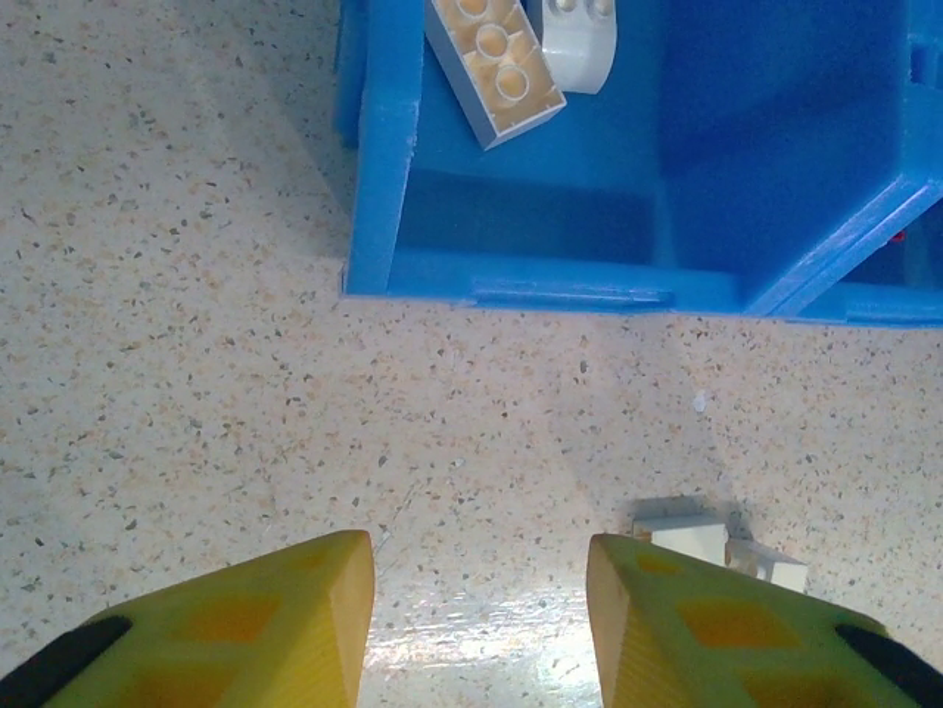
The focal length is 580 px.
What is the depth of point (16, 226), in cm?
19.1
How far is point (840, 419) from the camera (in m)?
0.294
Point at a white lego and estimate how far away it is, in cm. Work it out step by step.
Position in the image: (482, 40)
Edge pixels: (448, 78), (535, 37)
Size in the image = sqrt((535 - 448)^2 + (78 - 37)^2) = 96 px
True size: about 3.6 cm
Depth = focal length * true size / size in the image = 580 * 3.6 / 96 = 21.8 cm
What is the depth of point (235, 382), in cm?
21.2
